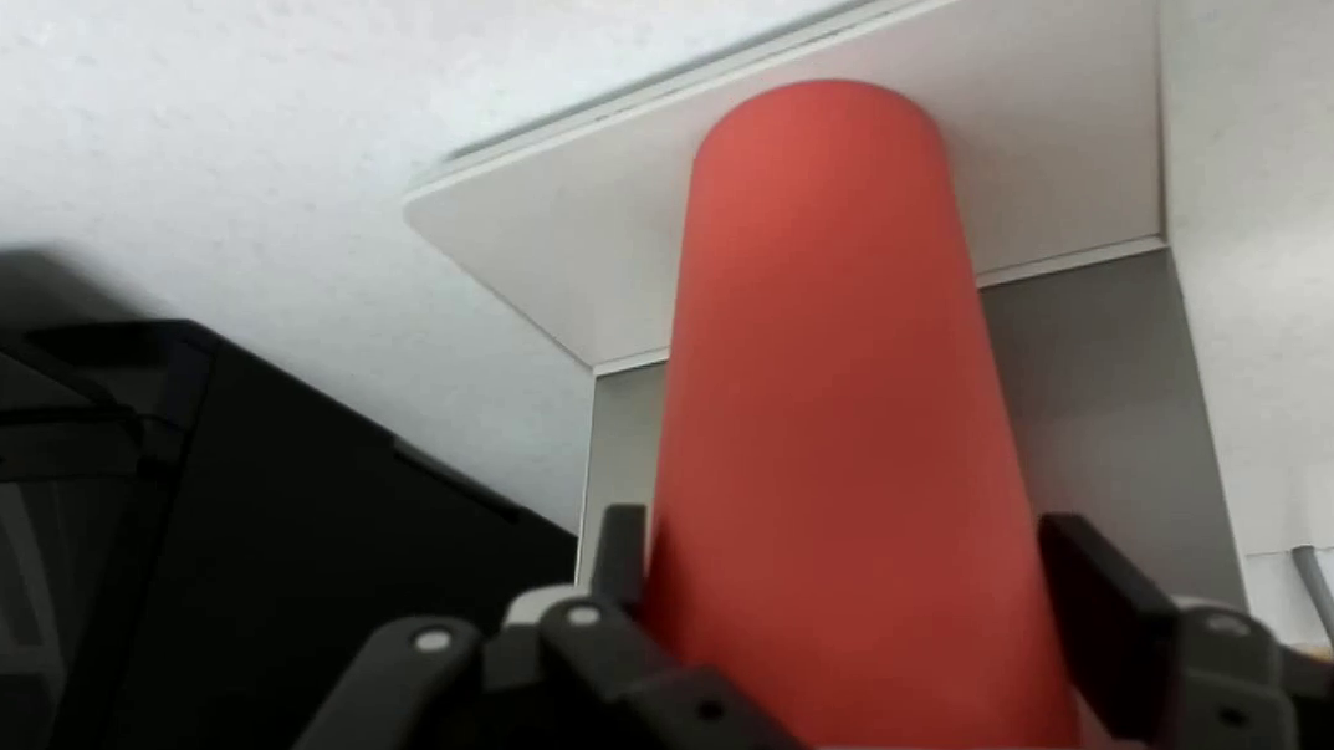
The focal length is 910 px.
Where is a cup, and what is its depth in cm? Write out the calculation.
Pixel: (843, 375)
Edges: (656, 480), (1003, 401)
Apparent size = √((1003 − 656)² + (480 − 401)²) = 356 px
Physical size ≈ 6.5 cm
Distance = focal length × physical size ÷ apparent size = 910 × 6.5 ÷ 356 = 16.6 cm
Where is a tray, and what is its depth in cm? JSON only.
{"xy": [1059, 149], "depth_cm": 20.7}
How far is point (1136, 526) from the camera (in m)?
0.214
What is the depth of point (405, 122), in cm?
23.7
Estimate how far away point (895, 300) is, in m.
0.166
